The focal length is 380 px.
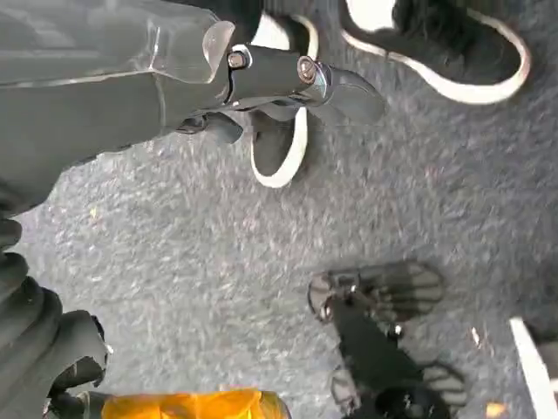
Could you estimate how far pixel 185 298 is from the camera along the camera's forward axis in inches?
33.98

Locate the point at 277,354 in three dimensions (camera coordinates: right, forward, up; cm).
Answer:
(-0.3, 78.0, -30.4)

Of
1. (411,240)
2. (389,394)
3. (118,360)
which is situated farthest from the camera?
(118,360)

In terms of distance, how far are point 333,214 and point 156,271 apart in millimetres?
465

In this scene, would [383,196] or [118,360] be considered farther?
[118,360]

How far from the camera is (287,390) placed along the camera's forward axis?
2.578 ft

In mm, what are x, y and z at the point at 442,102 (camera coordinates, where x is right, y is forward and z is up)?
(251, 567, 164)

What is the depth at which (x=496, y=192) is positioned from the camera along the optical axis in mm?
555

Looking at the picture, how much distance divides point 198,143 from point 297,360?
491 millimetres

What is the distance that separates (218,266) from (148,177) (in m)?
0.259

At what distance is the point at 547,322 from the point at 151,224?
0.784 meters

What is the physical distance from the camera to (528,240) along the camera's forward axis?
1.793ft

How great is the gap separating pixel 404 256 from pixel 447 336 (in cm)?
15.4

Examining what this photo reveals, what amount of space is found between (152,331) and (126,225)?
0.271 meters

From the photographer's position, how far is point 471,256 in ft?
1.920

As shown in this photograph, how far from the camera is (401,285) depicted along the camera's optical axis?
24.61 inches

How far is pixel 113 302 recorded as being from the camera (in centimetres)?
97.3

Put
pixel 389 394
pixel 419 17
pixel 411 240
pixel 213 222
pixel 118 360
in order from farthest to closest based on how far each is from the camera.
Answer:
pixel 118 360, pixel 213 222, pixel 411 240, pixel 419 17, pixel 389 394

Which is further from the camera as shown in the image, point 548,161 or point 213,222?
point 213,222

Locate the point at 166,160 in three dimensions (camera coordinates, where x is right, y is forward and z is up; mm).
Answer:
(-246, 819, 108)

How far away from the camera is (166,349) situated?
922 mm

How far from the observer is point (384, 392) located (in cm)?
30.7

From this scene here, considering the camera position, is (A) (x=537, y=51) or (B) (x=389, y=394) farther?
(A) (x=537, y=51)
